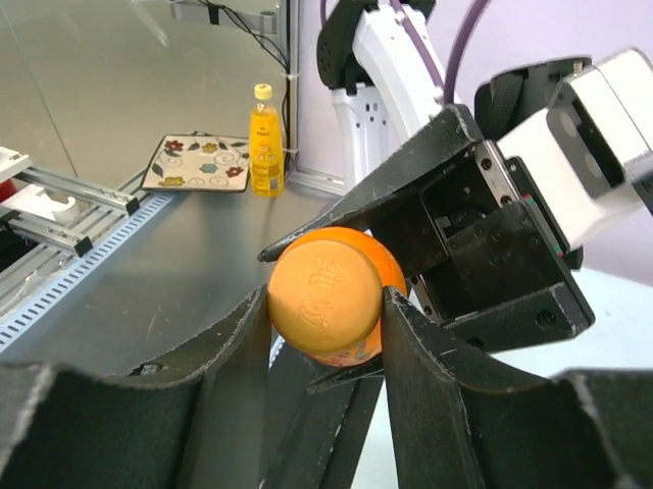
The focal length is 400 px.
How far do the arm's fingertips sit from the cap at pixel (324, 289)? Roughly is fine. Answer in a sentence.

From the end effector fingertips to the cap at pixel (324, 289) it is 2 centimetres.

